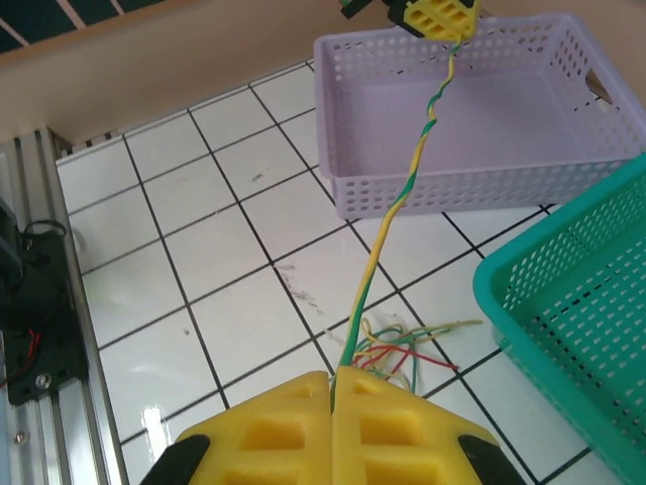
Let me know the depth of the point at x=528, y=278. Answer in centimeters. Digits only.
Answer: 35.2
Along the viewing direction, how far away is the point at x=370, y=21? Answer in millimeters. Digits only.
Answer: 695
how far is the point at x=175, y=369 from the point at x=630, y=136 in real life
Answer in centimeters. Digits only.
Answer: 52.5
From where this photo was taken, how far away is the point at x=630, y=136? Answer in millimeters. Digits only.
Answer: 415
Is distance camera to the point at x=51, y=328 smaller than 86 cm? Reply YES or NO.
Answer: YES
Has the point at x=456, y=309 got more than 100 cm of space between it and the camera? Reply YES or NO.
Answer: NO
